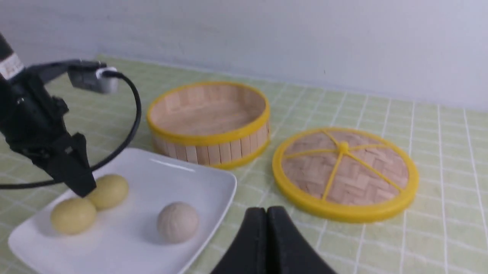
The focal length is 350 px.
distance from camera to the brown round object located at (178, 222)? roughly 43.0 cm
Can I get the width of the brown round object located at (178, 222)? roughly 5.2 cm
